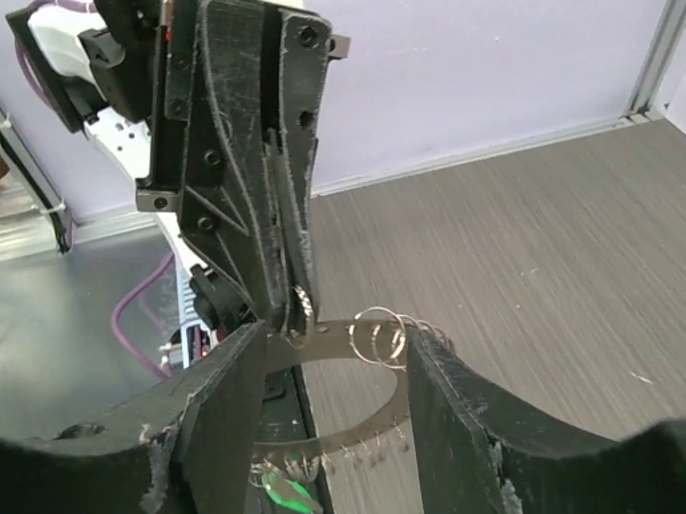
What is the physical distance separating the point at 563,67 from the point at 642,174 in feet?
0.729

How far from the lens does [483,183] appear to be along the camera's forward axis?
0.822 m

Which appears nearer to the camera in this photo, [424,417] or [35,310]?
[424,417]

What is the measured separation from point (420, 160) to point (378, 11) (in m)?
0.284

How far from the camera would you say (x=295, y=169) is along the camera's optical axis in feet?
0.664

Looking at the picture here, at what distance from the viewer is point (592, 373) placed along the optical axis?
0.588m

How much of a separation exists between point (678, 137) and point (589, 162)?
0.172m

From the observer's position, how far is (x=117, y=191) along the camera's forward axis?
817 millimetres

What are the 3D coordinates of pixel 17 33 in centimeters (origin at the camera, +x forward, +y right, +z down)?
(47.4, -29.4, -20.2)

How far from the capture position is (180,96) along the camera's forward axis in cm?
20.7

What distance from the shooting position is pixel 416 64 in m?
0.803

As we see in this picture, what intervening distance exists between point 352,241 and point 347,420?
278 millimetres

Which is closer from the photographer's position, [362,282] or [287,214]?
[287,214]

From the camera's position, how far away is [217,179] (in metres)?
0.222

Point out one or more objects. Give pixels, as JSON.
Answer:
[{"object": "green-headed key", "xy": [290, 496]}]

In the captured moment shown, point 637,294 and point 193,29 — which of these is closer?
point 193,29

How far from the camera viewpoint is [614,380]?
58.1 cm

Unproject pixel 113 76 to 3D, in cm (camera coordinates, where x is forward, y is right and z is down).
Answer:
(31.0, -13.6, -10.7)
